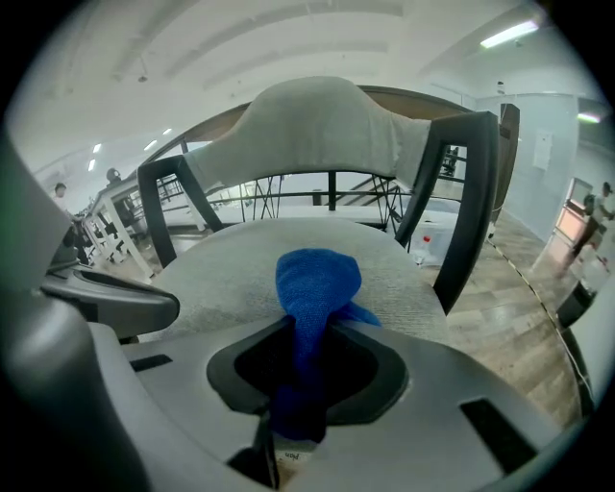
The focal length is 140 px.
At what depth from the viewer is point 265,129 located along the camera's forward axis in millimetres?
308

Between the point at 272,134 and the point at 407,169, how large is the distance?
1.069 feet

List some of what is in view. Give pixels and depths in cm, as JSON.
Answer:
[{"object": "seat", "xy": [405, 273], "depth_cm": 15.3}, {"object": "blue cloth", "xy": [314, 287], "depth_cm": 10.3}]

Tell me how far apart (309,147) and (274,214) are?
3.137 ft

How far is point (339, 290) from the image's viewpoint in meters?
0.106

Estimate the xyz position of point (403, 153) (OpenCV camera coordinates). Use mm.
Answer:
(161, -159, 200)

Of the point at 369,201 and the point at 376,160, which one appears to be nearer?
the point at 376,160

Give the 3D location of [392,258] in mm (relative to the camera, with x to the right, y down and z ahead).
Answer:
(111, 18, 179)

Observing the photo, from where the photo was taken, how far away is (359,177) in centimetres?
227.9

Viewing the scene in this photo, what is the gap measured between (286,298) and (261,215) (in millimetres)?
1270

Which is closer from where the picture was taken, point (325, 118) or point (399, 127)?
point (399, 127)

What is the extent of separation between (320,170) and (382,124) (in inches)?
7.30

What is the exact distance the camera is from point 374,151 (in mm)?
257

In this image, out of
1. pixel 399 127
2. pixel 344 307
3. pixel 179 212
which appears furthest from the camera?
pixel 179 212

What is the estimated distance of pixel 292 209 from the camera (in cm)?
130.6

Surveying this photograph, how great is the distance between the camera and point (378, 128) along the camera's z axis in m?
0.227

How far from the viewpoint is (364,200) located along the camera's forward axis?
2.364 metres

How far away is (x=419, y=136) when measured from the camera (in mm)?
155
